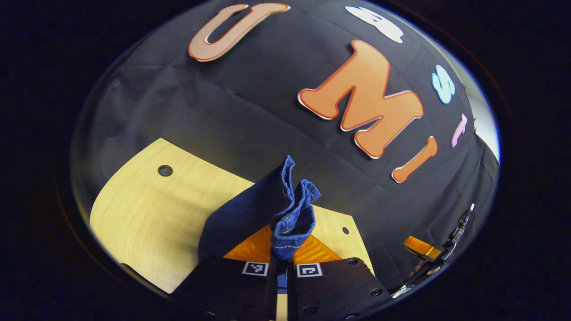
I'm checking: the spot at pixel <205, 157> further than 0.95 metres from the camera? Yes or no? No.
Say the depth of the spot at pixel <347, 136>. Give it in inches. 17.1 inches.
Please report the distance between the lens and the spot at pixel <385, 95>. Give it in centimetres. 31.3 centimetres.
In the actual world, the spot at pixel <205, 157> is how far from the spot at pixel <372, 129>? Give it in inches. 25.2 inches.
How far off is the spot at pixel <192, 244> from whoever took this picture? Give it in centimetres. 25.8 centimetres.
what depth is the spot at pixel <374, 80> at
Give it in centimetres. 28.8 centimetres.
